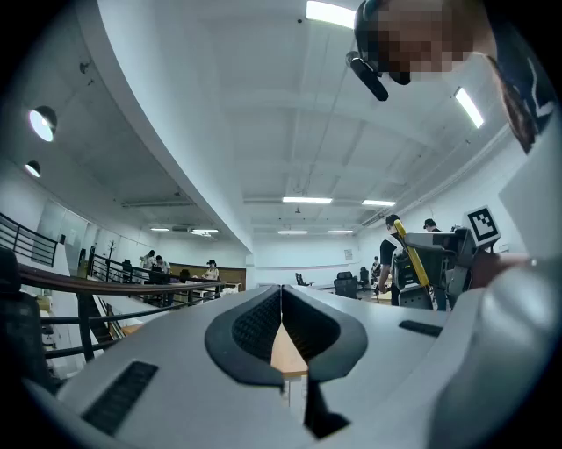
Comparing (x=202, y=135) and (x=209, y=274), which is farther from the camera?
(x=209, y=274)

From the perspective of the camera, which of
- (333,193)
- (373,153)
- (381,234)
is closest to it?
(373,153)

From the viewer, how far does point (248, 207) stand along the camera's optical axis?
498.4 cm

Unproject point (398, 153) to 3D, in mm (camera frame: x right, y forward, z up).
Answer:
(3259, 2750, 1983)

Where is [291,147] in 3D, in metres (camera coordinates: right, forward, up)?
(0.208, 2.825, 1.759)

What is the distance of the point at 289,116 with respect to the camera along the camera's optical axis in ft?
7.022

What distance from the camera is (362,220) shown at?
20.576ft

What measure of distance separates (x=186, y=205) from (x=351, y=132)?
5.670 meters

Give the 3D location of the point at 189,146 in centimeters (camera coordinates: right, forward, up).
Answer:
(-110.5, 125.6, 92.4)

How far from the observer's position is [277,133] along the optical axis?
8.159ft

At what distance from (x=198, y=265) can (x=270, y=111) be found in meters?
7.383

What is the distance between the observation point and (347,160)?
3171mm

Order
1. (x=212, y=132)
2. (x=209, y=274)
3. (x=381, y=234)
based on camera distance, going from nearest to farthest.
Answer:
(x=212, y=132) < (x=209, y=274) < (x=381, y=234)

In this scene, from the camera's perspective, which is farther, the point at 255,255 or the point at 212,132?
the point at 255,255

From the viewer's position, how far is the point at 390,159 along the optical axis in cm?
298.9

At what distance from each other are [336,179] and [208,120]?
141.50 inches

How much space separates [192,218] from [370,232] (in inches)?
351.93

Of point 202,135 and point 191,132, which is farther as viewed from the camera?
point 202,135

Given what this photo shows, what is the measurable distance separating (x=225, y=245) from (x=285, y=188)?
474.0 centimetres

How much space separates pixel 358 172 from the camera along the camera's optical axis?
3.470 meters

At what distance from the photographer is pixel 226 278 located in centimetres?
643.8

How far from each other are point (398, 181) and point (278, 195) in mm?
4212

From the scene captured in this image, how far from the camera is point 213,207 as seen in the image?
2.082m
